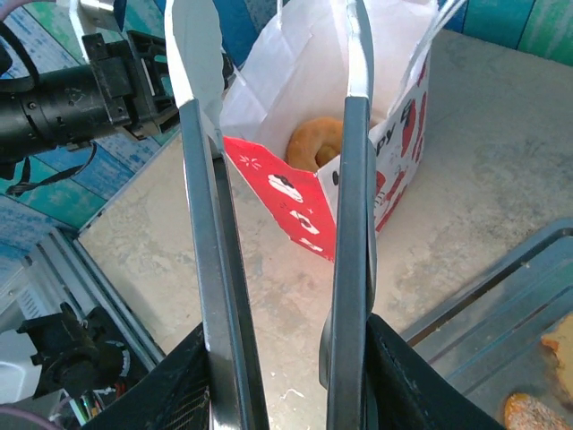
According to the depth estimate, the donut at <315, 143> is 434 mm from the camera.
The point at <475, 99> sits 535 mm from the camera.
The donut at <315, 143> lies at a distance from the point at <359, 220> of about 357 mm.
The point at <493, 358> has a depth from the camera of 391 mm.
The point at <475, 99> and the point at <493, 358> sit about 371 mm from each other.
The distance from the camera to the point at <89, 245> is 636 mm.
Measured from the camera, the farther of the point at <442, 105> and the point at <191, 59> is the point at <442, 105>.
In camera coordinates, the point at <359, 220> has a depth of 88 mm.
